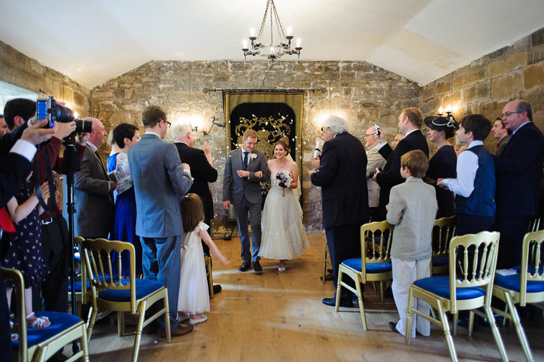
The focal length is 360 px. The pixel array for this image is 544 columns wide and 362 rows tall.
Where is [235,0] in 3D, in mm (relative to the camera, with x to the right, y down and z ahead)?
(-465, -2265, 4496)

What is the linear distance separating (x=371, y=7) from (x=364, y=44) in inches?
56.8

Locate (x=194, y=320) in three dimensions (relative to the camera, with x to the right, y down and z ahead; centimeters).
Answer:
(-65, 116, 298)

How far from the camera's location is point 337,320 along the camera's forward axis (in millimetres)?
3047

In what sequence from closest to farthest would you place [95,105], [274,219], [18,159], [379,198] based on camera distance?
[18,159]
[379,198]
[274,219]
[95,105]

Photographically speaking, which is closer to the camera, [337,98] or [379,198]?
[379,198]

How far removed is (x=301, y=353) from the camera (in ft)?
8.25

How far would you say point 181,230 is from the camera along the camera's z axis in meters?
2.71

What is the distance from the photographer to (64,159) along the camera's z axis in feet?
7.37

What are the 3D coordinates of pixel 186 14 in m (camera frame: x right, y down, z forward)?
(-1.15, -2.25, 4.82)

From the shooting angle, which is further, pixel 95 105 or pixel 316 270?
pixel 95 105

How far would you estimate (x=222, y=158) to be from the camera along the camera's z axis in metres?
6.85

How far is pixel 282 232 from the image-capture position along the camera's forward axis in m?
4.40

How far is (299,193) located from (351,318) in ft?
8.12

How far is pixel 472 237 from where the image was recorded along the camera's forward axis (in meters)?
2.19

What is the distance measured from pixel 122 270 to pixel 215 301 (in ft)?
3.35

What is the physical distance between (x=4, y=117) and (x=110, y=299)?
1279mm

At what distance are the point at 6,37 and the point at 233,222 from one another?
4293 millimetres

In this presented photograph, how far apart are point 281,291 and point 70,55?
4390 millimetres

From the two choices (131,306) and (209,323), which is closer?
(131,306)

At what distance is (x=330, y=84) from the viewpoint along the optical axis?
272 inches

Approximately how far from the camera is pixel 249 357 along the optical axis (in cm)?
247

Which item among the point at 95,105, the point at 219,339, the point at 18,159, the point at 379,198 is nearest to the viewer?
the point at 18,159
